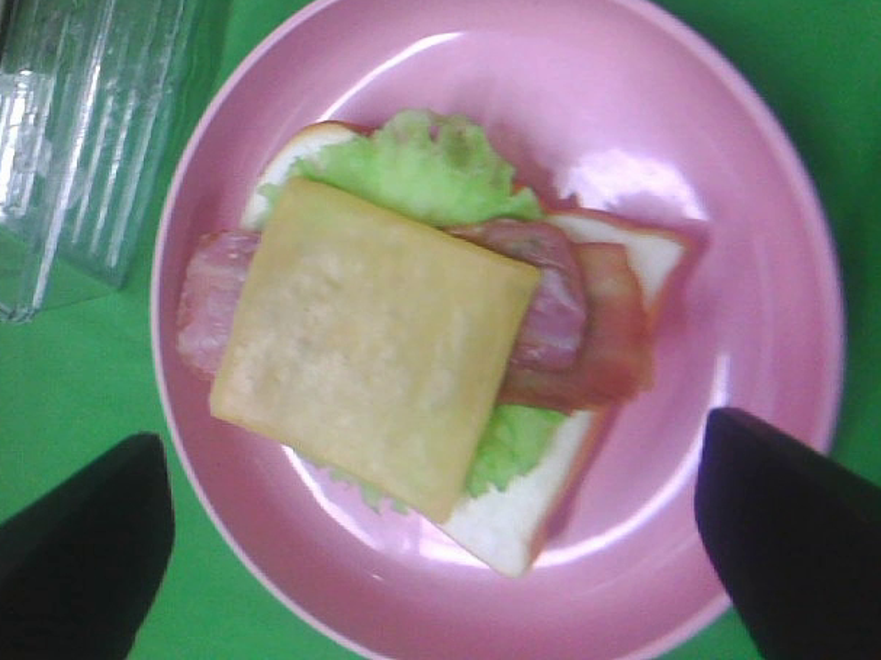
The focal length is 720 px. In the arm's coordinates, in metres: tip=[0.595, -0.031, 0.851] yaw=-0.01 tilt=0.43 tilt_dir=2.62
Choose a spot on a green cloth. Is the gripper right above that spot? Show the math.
Green cloth: pixel (57, 388)
Going straight down, the gripper lands at: (523, 358)
Gap right in the picture: about -0.217 m
Gap up in the picture: about -0.047 m
Picture right, in the arm's axes = (cos(yaw), sin(yaw)) = (cos(-0.01), sin(-0.01)) = (1.000, -0.010)
Picture up, in the arm's axes = (-sin(yaw), cos(yaw)) = (0.010, 1.000)
Move = gap right * picture right + gap up * picture up = -0.217 * (1.000, -0.010) + (-0.047) * (0.010, 1.000) = (-0.217, -0.045) m
New position = tip + move = (0.595, -0.031) + (-0.217, -0.045) = (0.378, -0.076) m
Distance to move = sqrt((-0.217)^2 + (-0.045)^2) = 0.222 m
Lined up (within 0.02 m)? 0.222 >= 0.02, so no
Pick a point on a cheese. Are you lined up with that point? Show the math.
Cheese: pixel (376, 327)
Going straight down, the gripper lands at: (523, 358)
Gap right in the picture: about -0.047 m
Gap up in the picture: about 0.003 m
Picture right, in the arm's axes = (cos(yaw), sin(yaw)) = (cos(-0.01), sin(-0.01)) = (1.000, -0.010)
Picture up, in the arm's axes = (-sin(yaw), cos(yaw)) = (0.010, 1.000)
Move = gap right * picture right + gap up * picture up = -0.047 * (1.000, -0.010) + 0.003 * (0.010, 1.000) = (-0.047, 0.003) m
New position = tip + move = (0.595, -0.031) + (-0.047, 0.003) = (0.548, -0.028) m
Distance to move = sqrt((-0.047)^2 + 0.003^2) = 0.047 m
Lined up (within 0.02 m)? 0.047 >= 0.02, so no
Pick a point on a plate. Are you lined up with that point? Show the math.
Plate: pixel (614, 109)
Going straight down, the gripper lands at: (523, 358)
Gap right in the picture: about 0.017 m
Gap up in the picture: about 0.067 m
Picture right, in the arm's axes = (cos(yaw), sin(yaw)) = (cos(-0.01), sin(-0.01)) = (1.000, -0.010)
Picture up, in the arm's axes = (-sin(yaw), cos(yaw)) = (0.010, 1.000)
Move = gap right * picture right + gap up * picture up = 0.017 * (1.000, -0.010) + 0.067 * (0.010, 1.000) = (0.018, 0.067) m
New position = tip + move = (0.595, -0.031) + (0.018, 0.067) = (0.613, 0.036) m
Distance to move = sqrt(0.018^2 + 0.067^2) = 0.069 m
Lined up (within 0.02 m)? 0.069 >= 0.02, so no
